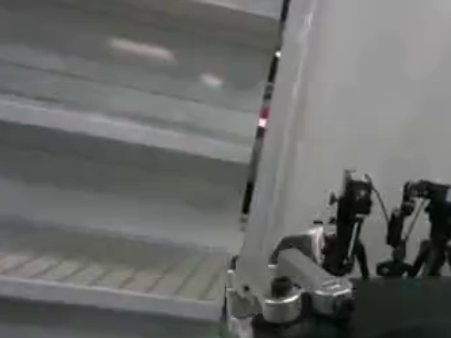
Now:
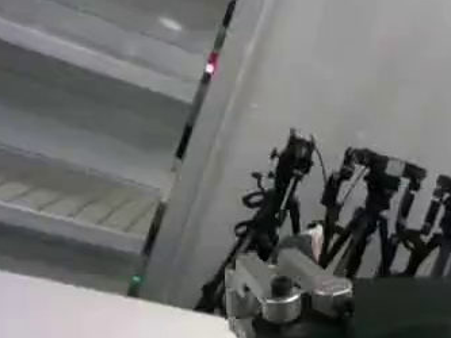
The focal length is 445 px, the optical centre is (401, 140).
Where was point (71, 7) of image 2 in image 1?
[124, 87]
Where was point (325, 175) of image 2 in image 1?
[386, 213]
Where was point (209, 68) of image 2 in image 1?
[262, 122]
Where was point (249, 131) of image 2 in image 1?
[304, 179]
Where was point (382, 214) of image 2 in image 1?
[449, 244]
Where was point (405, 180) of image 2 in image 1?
out of view
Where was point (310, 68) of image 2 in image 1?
[354, 106]
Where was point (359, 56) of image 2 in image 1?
[400, 86]
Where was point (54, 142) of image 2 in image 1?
[124, 218]
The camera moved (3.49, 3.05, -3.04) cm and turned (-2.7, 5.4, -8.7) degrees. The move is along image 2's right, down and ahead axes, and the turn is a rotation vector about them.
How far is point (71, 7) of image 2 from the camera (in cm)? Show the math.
In image 1: (124, 87)
Lens distortion: too large to triangulate
Depth by eye: about 119.5 cm
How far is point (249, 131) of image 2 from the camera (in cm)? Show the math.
In image 1: (304, 179)
Lens distortion: small
Without the rotation = (304, 179) rotated by (2.7, -5.4, 8.7) degrees = (256, 140)
Parallax in y = 140 - 131 = 9 px, too small to triangulate
Depth by eye: about 152.0 cm
